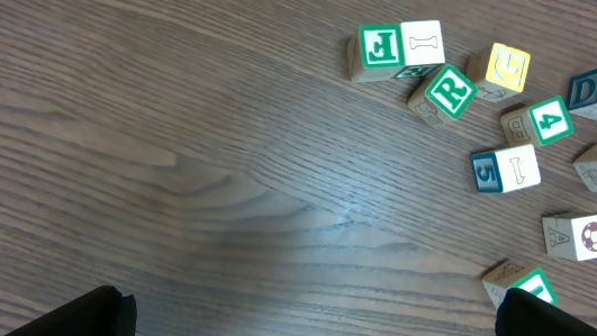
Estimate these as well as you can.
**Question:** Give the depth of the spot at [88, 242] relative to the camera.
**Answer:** The depth is 245 mm.

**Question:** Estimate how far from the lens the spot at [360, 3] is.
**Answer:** It's about 280 mm away.

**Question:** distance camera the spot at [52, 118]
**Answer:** Looks like 249 mm.

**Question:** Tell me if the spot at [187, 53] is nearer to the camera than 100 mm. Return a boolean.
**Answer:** False

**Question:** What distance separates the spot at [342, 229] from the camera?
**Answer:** Depth: 265 mm.

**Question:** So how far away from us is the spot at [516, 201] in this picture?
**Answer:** The depth is 283 mm.

